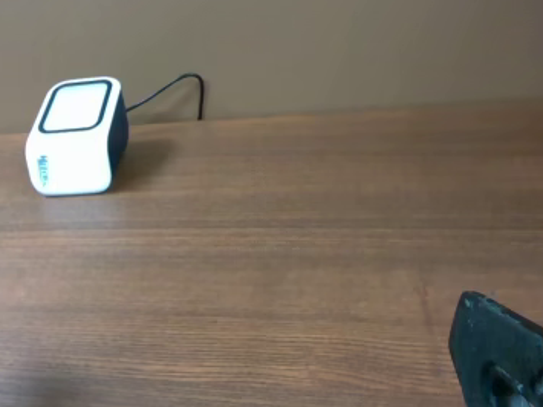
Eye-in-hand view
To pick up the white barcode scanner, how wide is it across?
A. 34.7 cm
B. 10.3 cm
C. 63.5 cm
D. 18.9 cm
B
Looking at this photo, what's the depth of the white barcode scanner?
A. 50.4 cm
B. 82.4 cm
A
